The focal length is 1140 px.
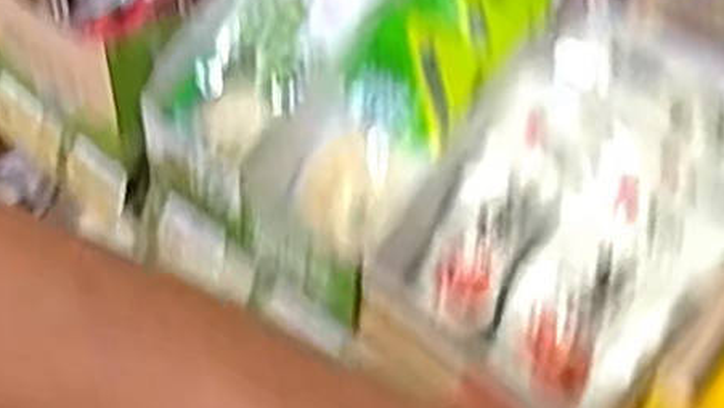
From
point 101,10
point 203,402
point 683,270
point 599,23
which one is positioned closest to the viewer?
point 203,402

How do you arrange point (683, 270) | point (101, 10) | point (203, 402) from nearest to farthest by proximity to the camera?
point (203, 402) < point (683, 270) < point (101, 10)

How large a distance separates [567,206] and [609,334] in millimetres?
64

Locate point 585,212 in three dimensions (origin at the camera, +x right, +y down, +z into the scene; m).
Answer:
(0.107, 0.004, 0.566)

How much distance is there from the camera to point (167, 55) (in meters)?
0.691

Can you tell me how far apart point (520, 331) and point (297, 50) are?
0.214 meters

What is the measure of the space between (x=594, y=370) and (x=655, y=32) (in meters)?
0.174

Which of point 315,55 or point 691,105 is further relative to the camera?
point 315,55

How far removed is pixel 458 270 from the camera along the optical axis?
1.998 feet

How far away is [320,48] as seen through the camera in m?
0.666

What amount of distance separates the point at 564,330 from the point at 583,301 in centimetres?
1.7

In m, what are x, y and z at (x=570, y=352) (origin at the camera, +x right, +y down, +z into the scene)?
(0.099, 0.071, 0.565)

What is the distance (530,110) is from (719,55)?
3.72 inches

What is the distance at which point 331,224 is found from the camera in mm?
626

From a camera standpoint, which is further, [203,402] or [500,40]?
[500,40]

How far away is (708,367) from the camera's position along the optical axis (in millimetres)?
539

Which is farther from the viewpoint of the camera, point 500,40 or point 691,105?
point 500,40

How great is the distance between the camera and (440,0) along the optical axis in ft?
2.113

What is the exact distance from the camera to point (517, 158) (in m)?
0.599

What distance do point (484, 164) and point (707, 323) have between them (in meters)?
0.137

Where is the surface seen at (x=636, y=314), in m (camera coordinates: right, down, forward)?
(0.128, 0.051, 0.559)

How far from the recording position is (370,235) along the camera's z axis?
2.048 ft

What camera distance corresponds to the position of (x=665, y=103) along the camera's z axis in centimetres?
59.9
